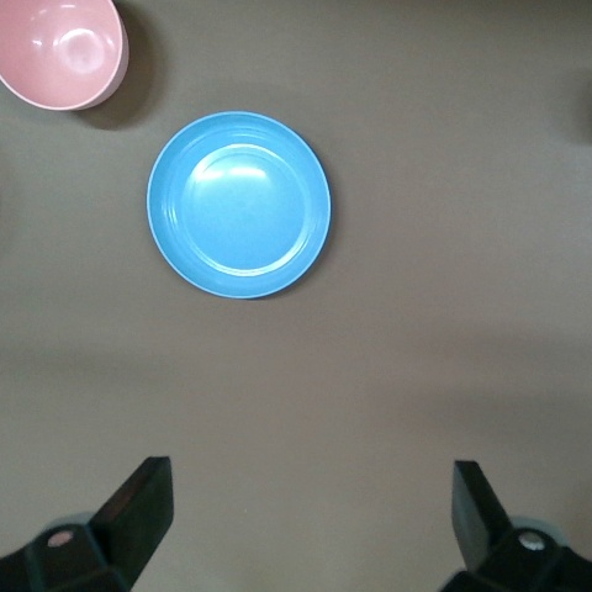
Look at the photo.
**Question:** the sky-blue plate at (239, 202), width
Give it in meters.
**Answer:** 0.199 m

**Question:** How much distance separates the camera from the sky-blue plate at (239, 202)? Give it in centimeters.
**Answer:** 53.0 cm

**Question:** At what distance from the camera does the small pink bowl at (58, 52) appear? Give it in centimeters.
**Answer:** 49.8 cm

